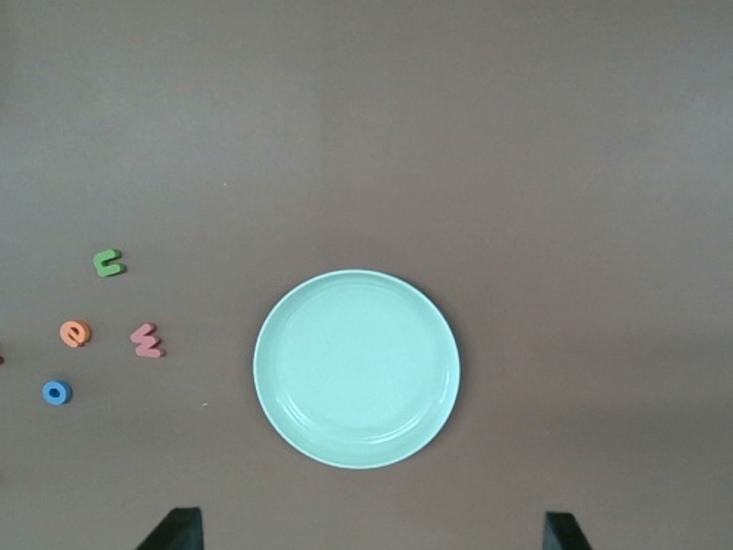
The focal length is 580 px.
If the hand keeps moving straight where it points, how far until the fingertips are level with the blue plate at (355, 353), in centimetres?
41.1 cm forward.

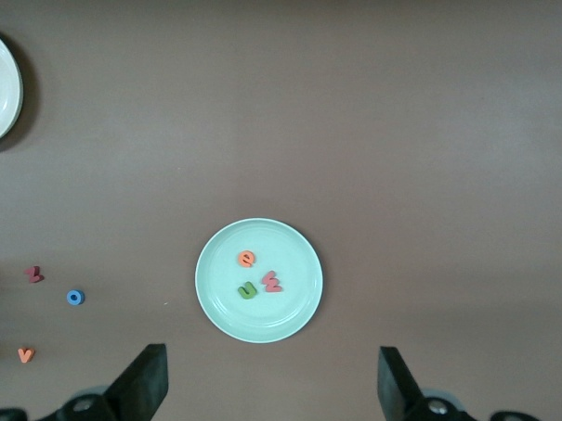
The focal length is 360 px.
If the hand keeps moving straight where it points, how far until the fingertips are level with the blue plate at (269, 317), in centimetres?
40.7 cm forward.

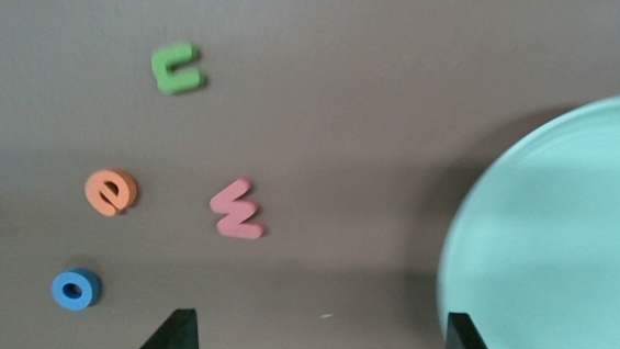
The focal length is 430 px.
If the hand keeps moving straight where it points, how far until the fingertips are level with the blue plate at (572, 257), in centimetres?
8.2 cm forward.

